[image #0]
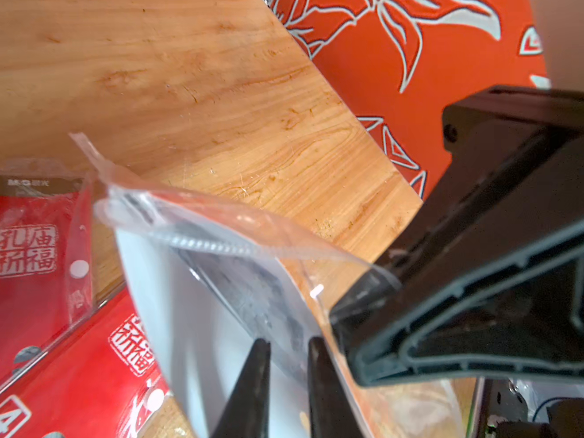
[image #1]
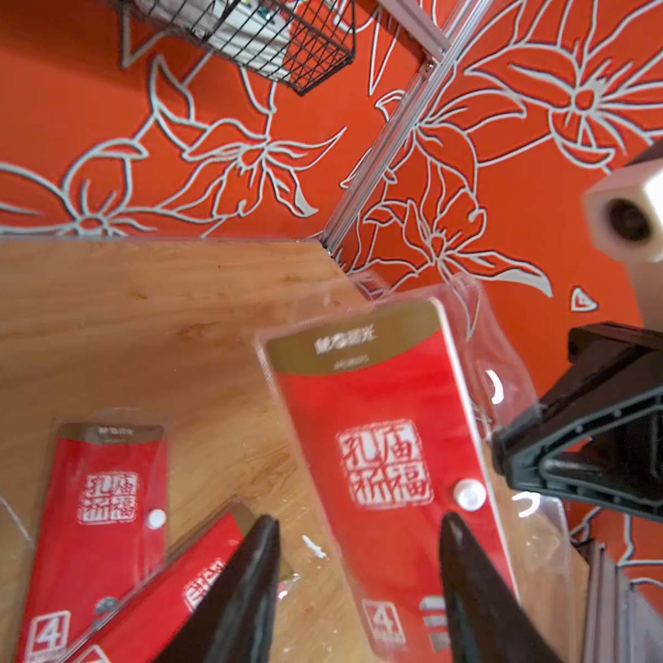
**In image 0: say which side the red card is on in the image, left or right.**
Left

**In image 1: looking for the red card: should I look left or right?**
Left

